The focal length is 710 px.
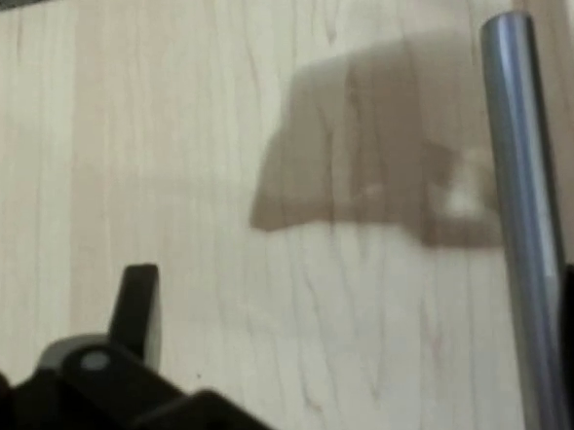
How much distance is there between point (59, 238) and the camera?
220mm

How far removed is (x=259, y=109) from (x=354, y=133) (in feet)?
0.098

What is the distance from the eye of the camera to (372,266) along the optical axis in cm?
19.3

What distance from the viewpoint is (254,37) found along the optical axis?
0.721 ft

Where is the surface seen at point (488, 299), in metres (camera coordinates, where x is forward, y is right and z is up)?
(0.184, 0.050, -0.021)

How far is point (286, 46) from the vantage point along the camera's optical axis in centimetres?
21.6

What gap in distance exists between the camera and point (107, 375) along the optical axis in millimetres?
109

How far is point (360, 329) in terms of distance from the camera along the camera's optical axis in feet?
0.623

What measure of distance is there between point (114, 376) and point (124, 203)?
0.115 m

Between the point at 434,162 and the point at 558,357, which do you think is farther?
the point at 434,162

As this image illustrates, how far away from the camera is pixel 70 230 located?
22.0cm

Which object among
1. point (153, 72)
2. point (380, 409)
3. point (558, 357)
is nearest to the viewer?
point (558, 357)

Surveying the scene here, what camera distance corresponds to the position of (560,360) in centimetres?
15.3

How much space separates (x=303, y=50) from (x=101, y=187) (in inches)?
2.96

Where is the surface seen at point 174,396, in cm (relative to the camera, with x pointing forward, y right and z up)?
(9.9, -1.6, -2.6)

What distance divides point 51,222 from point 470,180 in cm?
12.7

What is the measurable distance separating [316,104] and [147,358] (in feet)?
0.351

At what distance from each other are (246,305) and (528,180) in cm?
8.1

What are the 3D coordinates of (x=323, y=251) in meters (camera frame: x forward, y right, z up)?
(0.198, 0.010, -0.010)

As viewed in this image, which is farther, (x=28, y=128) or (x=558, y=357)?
(x=28, y=128)

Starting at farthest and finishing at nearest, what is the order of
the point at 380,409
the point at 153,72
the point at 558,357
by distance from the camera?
the point at 153,72
the point at 380,409
the point at 558,357

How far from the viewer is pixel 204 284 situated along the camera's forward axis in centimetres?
20.4
